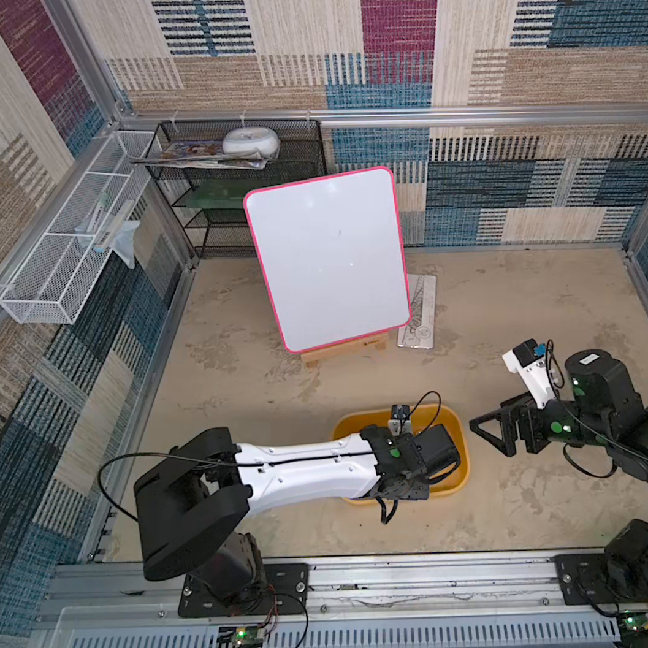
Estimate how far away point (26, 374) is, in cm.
72.1
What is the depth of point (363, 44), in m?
0.859
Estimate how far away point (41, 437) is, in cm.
75.0
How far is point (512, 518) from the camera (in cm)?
82.2
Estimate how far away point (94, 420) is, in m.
0.872
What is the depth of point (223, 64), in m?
0.878
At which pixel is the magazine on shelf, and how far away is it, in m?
(181, 155), 0.925 m
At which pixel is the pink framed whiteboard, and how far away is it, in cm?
(337, 240), 89.4 cm
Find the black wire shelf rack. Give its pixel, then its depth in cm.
(206, 169), 81.5 cm
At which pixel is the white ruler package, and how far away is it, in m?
(418, 332), 1.056 m
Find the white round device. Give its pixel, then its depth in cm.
(259, 141), 90.1 cm
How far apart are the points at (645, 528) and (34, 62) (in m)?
1.183
